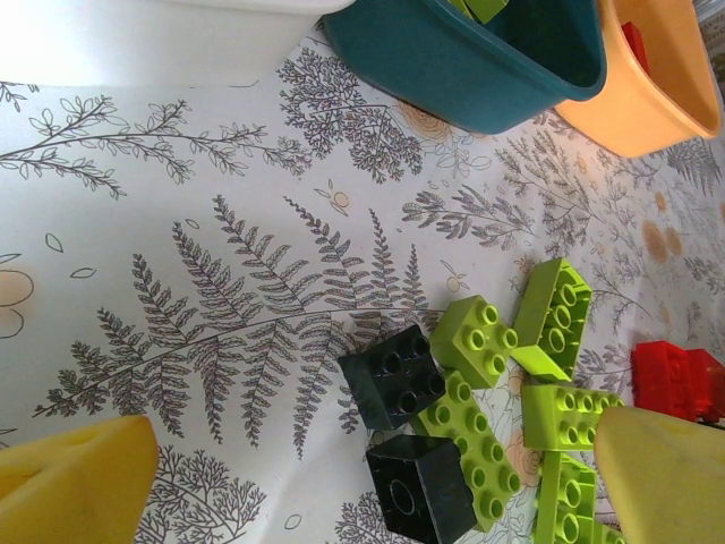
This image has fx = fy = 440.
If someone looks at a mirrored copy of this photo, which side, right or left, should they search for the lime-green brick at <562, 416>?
Left
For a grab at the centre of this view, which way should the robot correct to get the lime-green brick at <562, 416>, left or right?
Right
